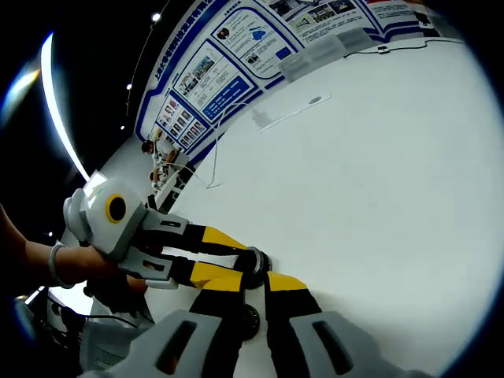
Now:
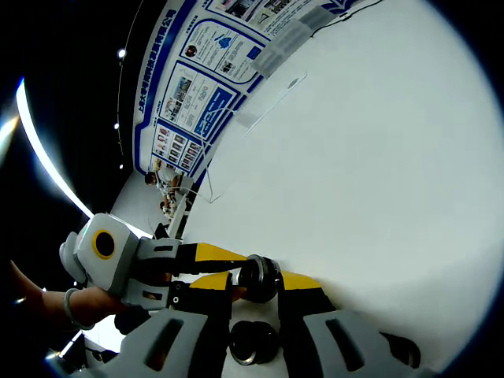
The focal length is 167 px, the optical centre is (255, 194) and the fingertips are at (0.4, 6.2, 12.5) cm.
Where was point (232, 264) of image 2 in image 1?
[233, 251]
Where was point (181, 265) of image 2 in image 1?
[186, 243]
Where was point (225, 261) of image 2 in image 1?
[228, 247]
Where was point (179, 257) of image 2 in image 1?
[185, 235]
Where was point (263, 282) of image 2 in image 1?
[256, 273]
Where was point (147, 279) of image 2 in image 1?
[145, 248]
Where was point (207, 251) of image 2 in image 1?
[214, 235]
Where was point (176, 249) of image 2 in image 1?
[184, 227]
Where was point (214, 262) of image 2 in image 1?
[218, 246]
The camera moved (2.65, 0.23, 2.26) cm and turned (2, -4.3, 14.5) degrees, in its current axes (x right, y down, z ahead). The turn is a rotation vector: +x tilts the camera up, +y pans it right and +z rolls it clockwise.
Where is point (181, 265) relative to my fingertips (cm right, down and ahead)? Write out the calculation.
Match in image 1: (186, 243)
Lens distortion: too large to triangulate
Estimated depth ≈ 13.7 cm
Right of the camera ≈ -7.0 cm
Down from the camera ≈ 6.7 cm
From the fingertips = (right, down, depth) − fingertips = (-7.0, 6.7, 13.7) − (0.4, 6.2, 12.5) = (-7.4, 0.5, 1.2) cm
Between the fingers? no
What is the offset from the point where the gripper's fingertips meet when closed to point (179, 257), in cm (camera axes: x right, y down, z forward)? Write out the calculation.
Match in image 1: (185, 235)
Lens distortion: too large to triangulate
Estimated depth ≈ 13.8 cm
Right of the camera ≈ -7.2 cm
Down from the camera ≈ 6.0 cm
From the fingertips = (right, down, depth) − fingertips = (-7.2, 6.0, 13.8) − (0.4, 6.2, 12.5) = (-7.6, -0.2, 1.3) cm
Between the fingers? no
